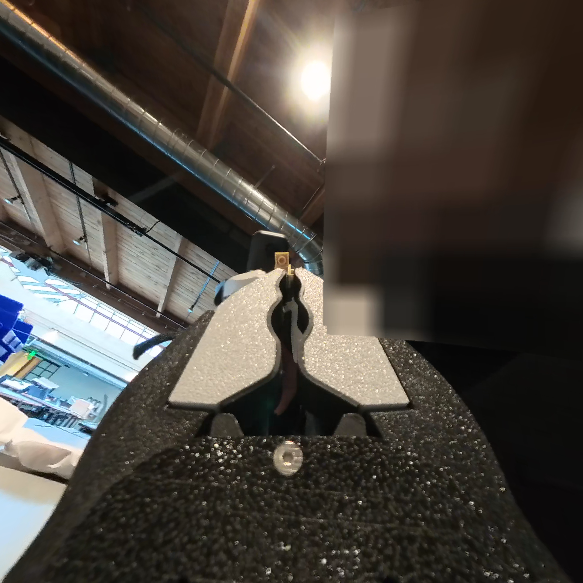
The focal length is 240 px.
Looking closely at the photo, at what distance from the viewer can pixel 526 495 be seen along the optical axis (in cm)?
14.9

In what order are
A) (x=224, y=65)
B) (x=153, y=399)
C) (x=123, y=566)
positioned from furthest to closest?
(x=224, y=65), (x=153, y=399), (x=123, y=566)

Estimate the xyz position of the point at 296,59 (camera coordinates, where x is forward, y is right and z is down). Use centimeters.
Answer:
(195.4, 3.8, -185.2)

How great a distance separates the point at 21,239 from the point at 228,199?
564.3cm

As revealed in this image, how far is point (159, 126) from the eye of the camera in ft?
6.355

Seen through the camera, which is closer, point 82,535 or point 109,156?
point 82,535

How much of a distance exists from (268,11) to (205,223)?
168.7 cm

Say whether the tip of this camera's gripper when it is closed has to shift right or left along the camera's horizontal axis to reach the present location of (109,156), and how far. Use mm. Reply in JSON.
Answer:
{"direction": "left", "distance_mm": 1667}

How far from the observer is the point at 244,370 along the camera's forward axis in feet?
0.235

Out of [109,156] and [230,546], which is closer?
[230,546]

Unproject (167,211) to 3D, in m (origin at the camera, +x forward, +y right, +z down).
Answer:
(2.328, -1.181, -0.765)

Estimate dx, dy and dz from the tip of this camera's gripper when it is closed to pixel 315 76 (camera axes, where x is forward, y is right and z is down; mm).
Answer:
(1765, 184, -1663)

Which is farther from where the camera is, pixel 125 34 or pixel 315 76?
pixel 125 34

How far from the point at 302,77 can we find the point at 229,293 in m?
2.542

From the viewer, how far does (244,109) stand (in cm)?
232.3

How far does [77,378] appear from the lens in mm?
4995

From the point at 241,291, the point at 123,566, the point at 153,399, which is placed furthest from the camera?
the point at 241,291

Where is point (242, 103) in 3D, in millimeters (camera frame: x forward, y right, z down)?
(2290, -462, -1759)

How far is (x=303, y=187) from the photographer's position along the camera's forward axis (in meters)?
2.689

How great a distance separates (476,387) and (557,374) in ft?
0.175

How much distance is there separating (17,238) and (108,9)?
5.003 meters

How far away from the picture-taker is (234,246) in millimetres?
2561

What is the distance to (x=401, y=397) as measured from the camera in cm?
6.5

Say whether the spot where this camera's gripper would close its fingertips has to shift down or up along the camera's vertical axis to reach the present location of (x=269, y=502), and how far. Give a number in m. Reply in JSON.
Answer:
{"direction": "down", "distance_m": 0.048}

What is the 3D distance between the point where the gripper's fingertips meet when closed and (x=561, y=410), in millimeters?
206

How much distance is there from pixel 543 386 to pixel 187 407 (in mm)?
246

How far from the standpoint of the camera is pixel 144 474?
0.153 feet
